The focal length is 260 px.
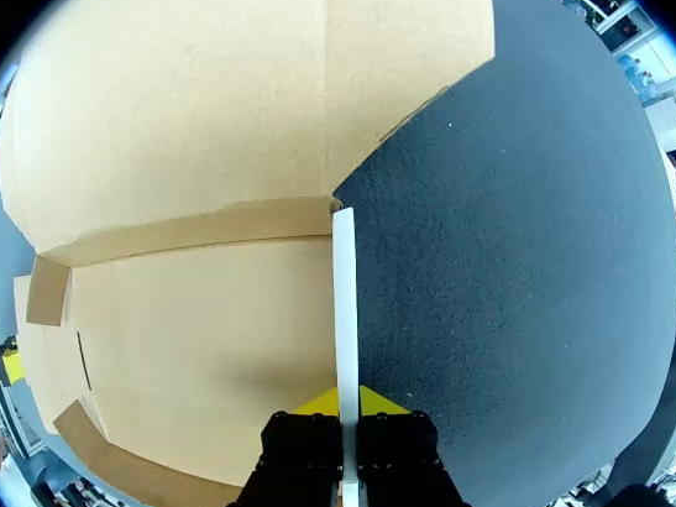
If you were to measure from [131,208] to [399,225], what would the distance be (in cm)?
14.3

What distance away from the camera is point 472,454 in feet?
0.32

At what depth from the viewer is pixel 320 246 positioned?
0.348ft

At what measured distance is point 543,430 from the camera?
0.10 metres

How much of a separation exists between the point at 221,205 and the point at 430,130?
103mm

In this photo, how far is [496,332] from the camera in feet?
0.34

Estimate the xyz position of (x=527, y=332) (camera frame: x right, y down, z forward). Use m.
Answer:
(0.097, 0.037, 0.103)

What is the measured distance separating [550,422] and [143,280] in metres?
0.26

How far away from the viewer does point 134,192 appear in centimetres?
11.2

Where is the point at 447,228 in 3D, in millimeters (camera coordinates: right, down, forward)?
(48, -12, 107)

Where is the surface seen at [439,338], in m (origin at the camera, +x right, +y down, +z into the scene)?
(0.045, 0.036, 0.104)

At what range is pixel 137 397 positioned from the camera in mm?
102

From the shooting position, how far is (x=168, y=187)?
0.11 meters

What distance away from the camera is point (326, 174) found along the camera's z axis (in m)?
0.11

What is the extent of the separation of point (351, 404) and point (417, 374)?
56mm

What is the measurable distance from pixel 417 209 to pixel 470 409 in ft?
0.33

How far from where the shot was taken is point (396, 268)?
106mm

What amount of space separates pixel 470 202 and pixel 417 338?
6.7cm
